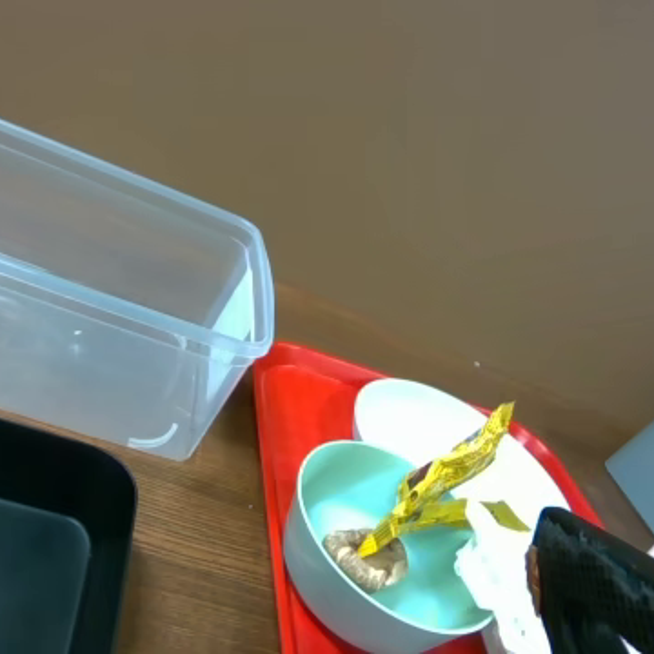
**Question:** how much sideways and how much vertical for the gripper to target the light blue bowl seen at x=416, y=600
**Answer:** 9.1 centimetres right, 20.1 centimetres down

**Question:** how far in front of the tool tip is the light blue bowl seen at x=416, y=600, along the approach
**Answer:** around 15.1 centimetres

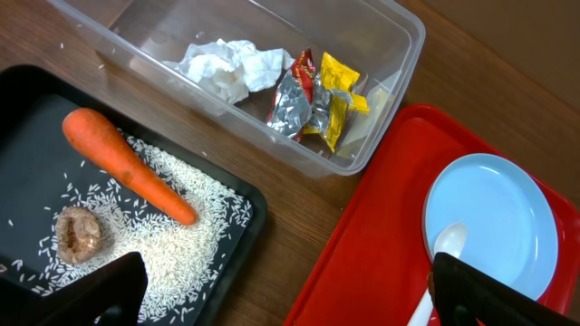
**Question:** how much sideways and how much vertical for the gripper to target the black tray seen at x=41, y=99
**Answer:** 25.1 centimetres left, 0.1 centimetres up

**Question:** how far in front of the tool tip is the carrot seen at x=93, y=136, along the approach
**Answer:** around 17.6 centimetres

